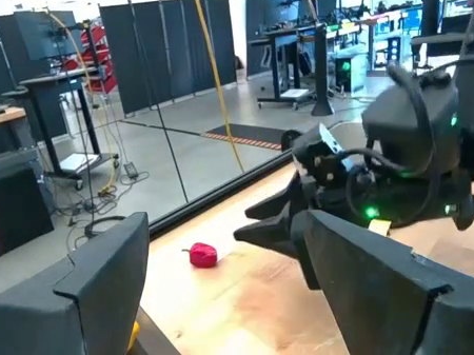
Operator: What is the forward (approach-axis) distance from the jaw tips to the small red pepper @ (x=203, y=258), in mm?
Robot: Around 273 mm forward.
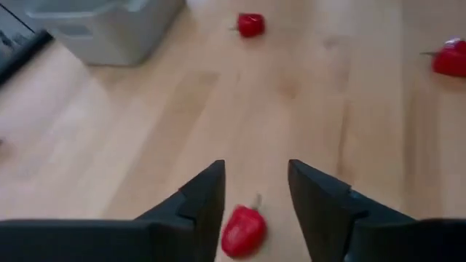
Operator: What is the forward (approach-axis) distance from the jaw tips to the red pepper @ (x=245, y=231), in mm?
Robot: Around 30 mm forward.
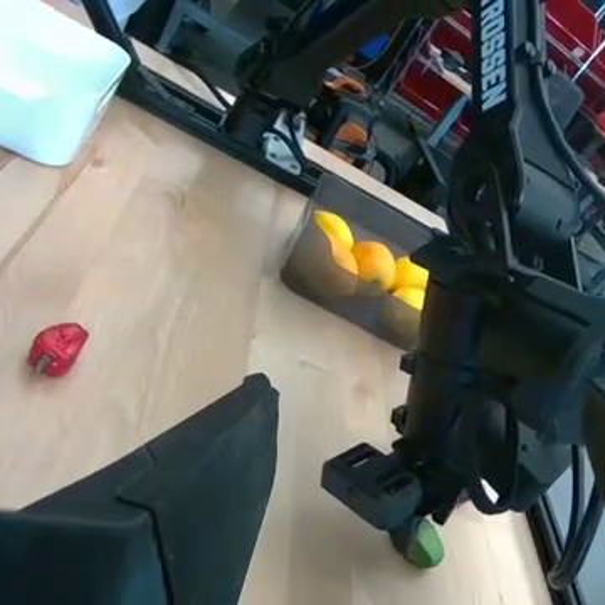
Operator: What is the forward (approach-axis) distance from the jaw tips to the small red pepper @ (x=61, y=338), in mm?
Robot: Around 217 mm forward.
